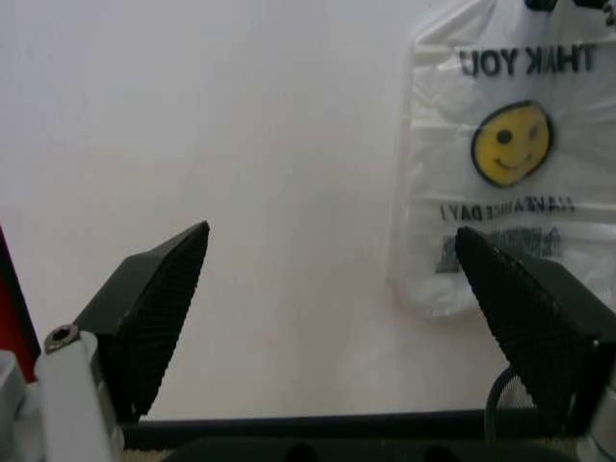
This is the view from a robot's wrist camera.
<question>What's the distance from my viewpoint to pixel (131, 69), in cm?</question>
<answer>About 43.2 centimetres.</answer>
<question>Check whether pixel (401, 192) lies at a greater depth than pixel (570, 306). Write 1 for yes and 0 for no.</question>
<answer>1</answer>
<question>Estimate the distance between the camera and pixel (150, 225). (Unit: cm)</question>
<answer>About 49.1 centimetres.</answer>
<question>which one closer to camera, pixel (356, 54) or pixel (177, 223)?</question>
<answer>Pixel (356, 54).</answer>
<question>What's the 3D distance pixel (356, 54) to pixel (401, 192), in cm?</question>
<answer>About 15.5 centimetres.</answer>
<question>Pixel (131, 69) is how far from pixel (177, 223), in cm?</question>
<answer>About 17.4 centimetres.</answer>
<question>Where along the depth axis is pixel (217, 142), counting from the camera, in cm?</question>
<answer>About 45.6 centimetres.</answer>
